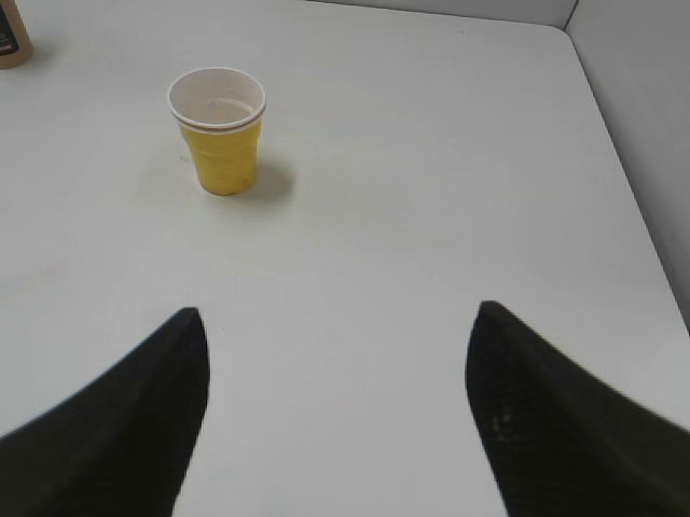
A string stretched from the cup at pixel (217,105) to the bottle at pixel (15,43) would measure 23 cm.
Tip to tip, the cup measures about 9 cm.
Along the camera's viewing axis, the cup is 42 cm out.
The span of the cup from edge to edge is 6 cm.
